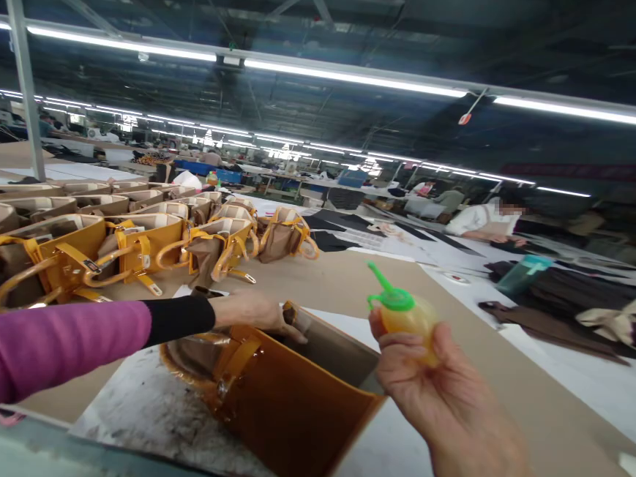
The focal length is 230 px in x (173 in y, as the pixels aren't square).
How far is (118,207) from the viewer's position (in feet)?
1.708

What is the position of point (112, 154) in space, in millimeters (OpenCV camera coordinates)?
(-4284, -2391, 3620)

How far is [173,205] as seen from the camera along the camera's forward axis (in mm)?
633

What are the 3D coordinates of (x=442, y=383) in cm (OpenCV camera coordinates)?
(9.7, 16.2, 24.8)

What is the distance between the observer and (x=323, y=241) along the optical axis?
1156 millimetres

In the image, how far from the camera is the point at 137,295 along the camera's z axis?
427mm

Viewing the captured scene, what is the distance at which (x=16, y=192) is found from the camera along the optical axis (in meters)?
0.393

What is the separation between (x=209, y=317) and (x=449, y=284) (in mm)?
1105

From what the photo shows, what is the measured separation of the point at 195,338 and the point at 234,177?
13.565ft

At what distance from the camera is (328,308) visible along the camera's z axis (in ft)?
1.846

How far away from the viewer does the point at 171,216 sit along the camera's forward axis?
0.526 metres

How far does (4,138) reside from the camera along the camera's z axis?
1186 millimetres

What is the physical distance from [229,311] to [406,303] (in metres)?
0.171

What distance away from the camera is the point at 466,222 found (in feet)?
8.669

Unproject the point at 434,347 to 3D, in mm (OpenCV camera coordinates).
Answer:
(96, 128, 257)
